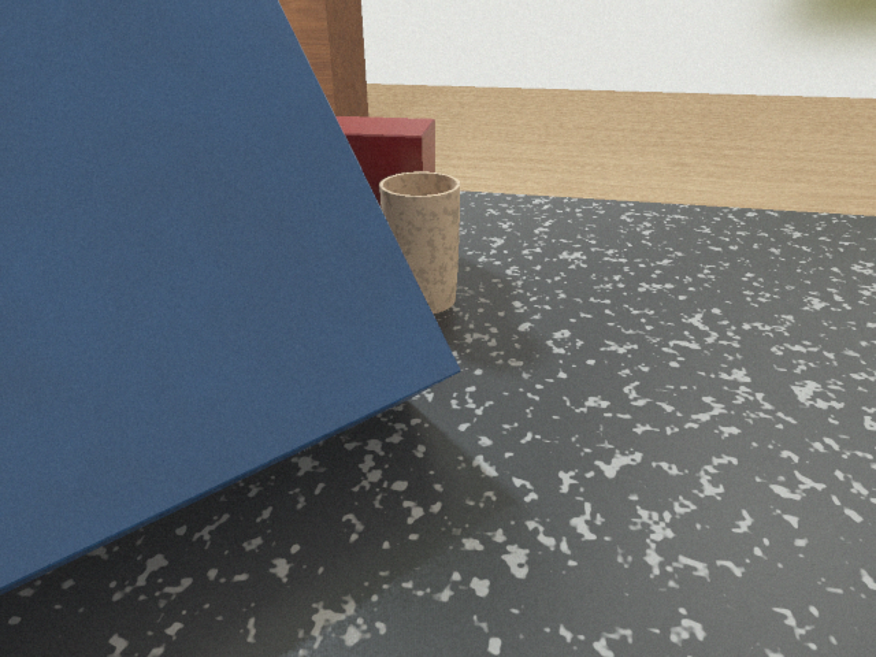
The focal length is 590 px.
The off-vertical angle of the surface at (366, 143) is 1°.
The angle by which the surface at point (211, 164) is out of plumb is 45°.
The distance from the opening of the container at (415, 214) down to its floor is 58 mm.
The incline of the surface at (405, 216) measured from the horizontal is 90°.
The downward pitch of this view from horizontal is 31°.
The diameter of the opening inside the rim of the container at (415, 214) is 35 mm.
